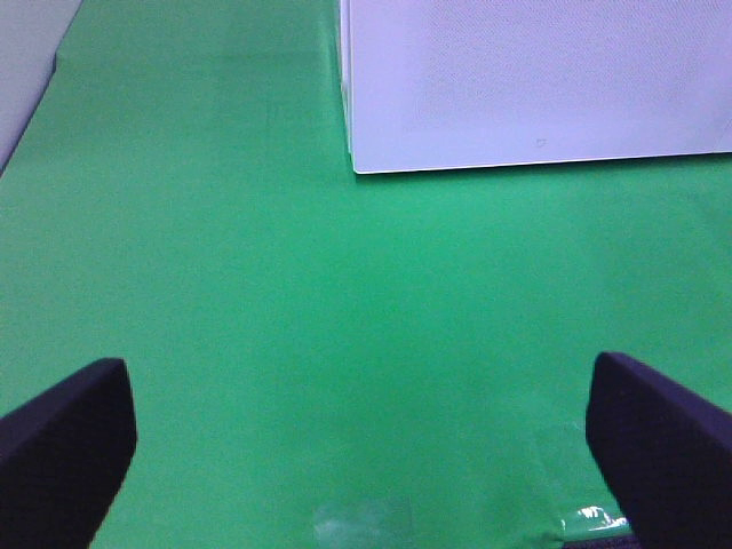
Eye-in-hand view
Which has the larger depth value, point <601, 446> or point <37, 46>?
Point <37, 46>.
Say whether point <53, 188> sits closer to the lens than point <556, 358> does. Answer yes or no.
No.
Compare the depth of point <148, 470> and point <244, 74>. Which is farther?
Point <244, 74>.
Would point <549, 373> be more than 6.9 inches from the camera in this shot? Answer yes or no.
Yes.
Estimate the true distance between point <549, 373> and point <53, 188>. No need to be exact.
19 inches.
